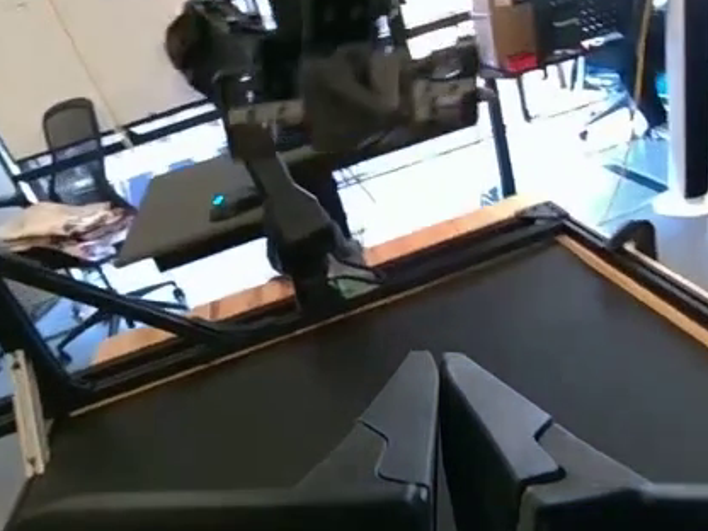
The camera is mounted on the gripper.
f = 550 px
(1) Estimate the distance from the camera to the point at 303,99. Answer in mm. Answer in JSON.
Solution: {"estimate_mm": 362}
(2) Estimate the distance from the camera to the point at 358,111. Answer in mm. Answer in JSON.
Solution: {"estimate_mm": 340}
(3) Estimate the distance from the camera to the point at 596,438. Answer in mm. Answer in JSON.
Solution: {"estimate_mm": 463}
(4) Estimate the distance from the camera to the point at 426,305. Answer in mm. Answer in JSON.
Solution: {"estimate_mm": 740}
